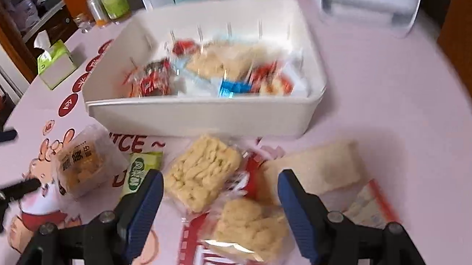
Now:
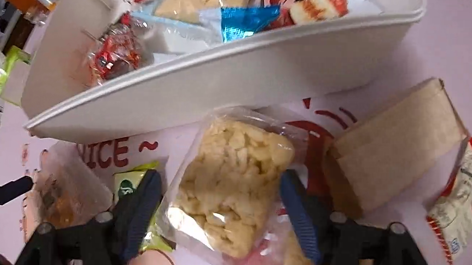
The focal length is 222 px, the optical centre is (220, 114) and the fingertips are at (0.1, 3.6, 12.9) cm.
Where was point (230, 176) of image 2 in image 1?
[204, 163]
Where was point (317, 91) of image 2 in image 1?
[264, 133]
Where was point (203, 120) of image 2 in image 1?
[196, 136]
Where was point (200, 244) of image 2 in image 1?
[175, 198]
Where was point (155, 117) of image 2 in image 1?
[167, 126]
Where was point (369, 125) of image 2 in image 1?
[291, 158]
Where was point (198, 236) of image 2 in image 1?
[176, 192]
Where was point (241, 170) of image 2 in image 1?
[210, 162]
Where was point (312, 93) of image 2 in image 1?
[261, 134]
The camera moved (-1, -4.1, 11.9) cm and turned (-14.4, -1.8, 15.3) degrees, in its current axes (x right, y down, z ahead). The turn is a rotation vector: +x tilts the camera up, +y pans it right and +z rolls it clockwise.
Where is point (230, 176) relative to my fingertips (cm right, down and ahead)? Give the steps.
Same point in image 1: (204, 163)
Lens distortion: small
Corrected for the turn = (204, 163) rotated by (14.4, 1.8, -15.3) degrees = (217, 109)
Parallax in y = 109 - 176 = -67 px
Pixels from centre = 109 - 114 = -5 px
Depth = (focal length * move down - pixels from centre * move ahead) / parallax = (222 * (-4.1) - (-5) * 11.9) / (-67) = (-910.2 - (-59.5)) / (-67) = -850.7 / (-67) = 12.7 cm
Right of the camera = (x - centre x) * depth / focal length = (230 - 220) * 12.7 / 222 = 0.6 cm
Down from the camera = (y - centre y) * depth / focal length = (176 - 114) * 12.7 / 222 = 3.5 cm
From the fingertips = (right, down, depth) - fingertips = (0.6, 3.5, 12.7) - (0.1, 3.6, 12.9) = (0.5, -0.1, -0.2) cm
Between the fingers? yes
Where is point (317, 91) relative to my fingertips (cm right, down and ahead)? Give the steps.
Same point in image 1: (264, 133)
Lens distortion: too large to triangulate
Estimated depth ~ 14.2 cm
Right of the camera ~ 6.7 cm
Down from the camera ~ -1.6 cm
From the fingertips = (right, down, depth) - fingertips = (6.7, -1.6, 14.2) - (0.1, 3.6, 12.9) = (6.6, -5.2, 1.3) cm
Between the fingers? no
